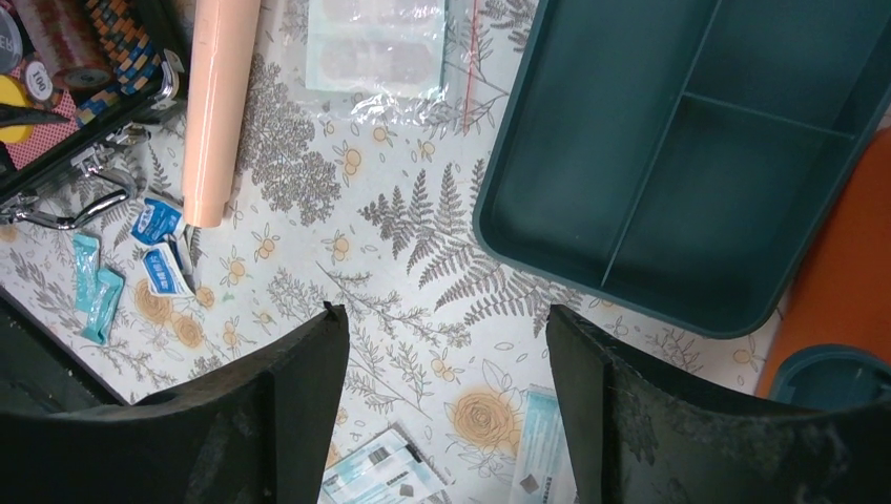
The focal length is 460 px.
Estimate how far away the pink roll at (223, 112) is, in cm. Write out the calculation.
Actual size ≈ 3.4 cm
Edges: (187, 107), (243, 115)
Size in the image = sqrt((243 - 187)^2 + (115 - 107)^2) = 57 px
Distance from the camera = focal length * actual size / size in the image = 460 * 3.4 / 57 = 27.4 cm
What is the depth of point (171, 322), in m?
0.378
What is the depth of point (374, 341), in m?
0.323
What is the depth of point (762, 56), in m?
0.219
